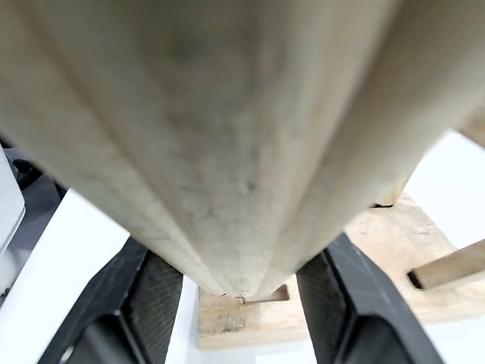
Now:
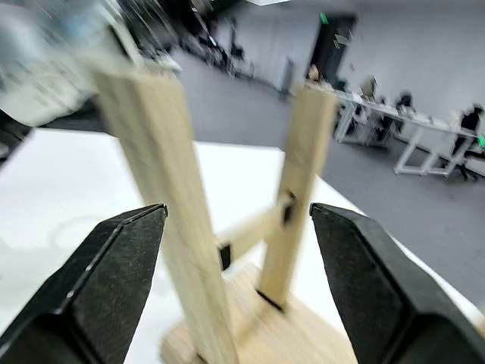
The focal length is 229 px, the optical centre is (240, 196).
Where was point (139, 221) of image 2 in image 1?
on the gripper
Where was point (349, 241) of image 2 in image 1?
on the gripper
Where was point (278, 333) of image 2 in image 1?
[371, 208]
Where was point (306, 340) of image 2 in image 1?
[401, 215]
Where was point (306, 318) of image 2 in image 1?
[401, 201]
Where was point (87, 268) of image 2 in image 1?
on the gripper
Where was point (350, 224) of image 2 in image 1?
on the gripper
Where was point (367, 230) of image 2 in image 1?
on the gripper
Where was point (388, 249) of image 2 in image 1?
on the gripper
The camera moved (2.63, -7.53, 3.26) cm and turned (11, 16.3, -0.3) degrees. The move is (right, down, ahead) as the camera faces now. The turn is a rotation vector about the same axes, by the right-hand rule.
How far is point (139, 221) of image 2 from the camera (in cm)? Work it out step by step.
Same point in image 1: it moves with the camera, so can't triangulate
Estimated depth ≈ 7.9 cm
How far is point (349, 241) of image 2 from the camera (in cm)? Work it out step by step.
Same point in image 1: it moves with the camera, so can't triangulate
Estimated depth ≈ 7.0 cm
